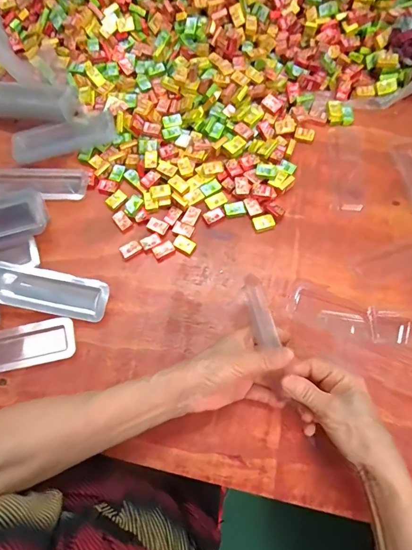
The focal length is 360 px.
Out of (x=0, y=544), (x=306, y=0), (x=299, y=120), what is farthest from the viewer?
(x=306, y=0)

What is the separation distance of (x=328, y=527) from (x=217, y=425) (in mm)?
729

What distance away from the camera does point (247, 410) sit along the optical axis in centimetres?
38.1

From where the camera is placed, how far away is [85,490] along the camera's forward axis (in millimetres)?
342

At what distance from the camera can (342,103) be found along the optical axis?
52.6cm

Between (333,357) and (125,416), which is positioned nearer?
(125,416)

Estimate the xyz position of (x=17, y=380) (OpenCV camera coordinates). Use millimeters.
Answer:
(-209, 117, 389)

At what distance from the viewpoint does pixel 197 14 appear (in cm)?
56.3

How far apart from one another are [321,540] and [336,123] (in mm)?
926

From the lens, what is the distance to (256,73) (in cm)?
53.7

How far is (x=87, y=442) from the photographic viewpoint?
30.3cm

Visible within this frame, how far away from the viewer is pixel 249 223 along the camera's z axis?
1.521 ft

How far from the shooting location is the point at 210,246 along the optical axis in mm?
454

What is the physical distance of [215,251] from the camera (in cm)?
45.2

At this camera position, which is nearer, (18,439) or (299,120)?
(18,439)

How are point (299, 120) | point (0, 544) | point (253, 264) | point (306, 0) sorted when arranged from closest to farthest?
point (0, 544) < point (253, 264) < point (299, 120) < point (306, 0)

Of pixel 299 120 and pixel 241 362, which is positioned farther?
pixel 299 120

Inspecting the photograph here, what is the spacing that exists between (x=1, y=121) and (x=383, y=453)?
0.602 metres

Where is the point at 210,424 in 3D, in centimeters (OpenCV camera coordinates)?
(0.4, 15.9, 37.7)

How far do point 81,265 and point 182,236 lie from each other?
0.424ft

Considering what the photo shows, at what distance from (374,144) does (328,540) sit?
889mm

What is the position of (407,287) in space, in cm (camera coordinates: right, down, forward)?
(23.4, 1.6, 43.2)

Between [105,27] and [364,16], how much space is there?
0.379 metres
